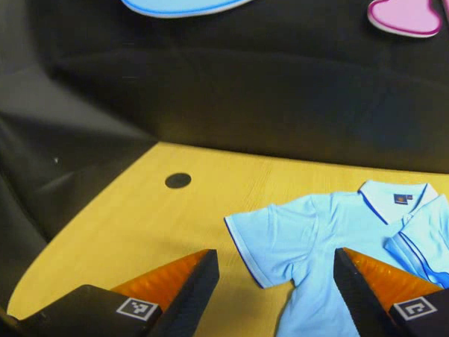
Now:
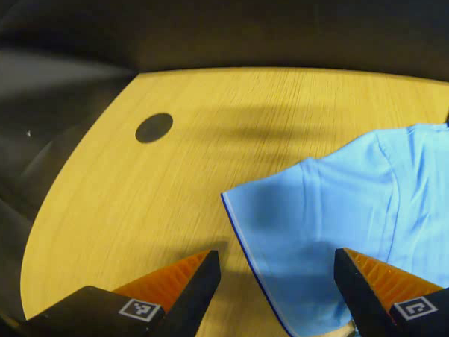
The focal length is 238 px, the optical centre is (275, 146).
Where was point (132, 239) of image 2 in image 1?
[167, 237]
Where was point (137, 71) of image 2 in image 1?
[159, 140]
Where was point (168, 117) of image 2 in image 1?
[188, 176]
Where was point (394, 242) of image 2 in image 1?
[314, 245]
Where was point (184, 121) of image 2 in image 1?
[199, 179]
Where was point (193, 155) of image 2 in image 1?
[207, 198]
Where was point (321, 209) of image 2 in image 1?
[276, 228]
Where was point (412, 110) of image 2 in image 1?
[337, 184]
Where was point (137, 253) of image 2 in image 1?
[170, 244]
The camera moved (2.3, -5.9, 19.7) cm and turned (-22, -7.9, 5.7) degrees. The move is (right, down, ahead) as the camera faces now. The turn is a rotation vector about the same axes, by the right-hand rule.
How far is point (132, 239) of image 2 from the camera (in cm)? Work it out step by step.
In image 1: (167, 237)
Lens distortion: too large to triangulate
Depth ≈ 17.4 cm
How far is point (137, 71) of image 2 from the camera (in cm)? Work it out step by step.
In image 1: (159, 140)
Lens distortion: too large to triangulate
Depth ≈ 34.1 cm
